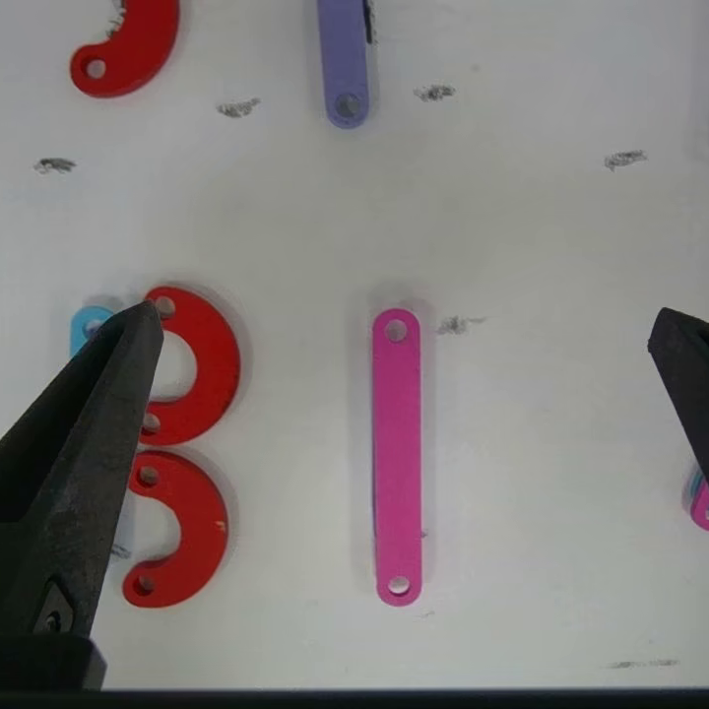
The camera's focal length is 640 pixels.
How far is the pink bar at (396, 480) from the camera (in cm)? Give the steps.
Real span ≈ 13.0 cm
Opposite edges: (396, 309), (397, 606)
Apparent span = √((397 - 396)² + (606 - 309)²) = 297 px
Depth = focal length × real span / apparent span = 640 × 13.0 / 297 = 28.0 cm
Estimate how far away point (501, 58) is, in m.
0.264
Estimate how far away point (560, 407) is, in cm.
28.2
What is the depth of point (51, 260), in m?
0.268
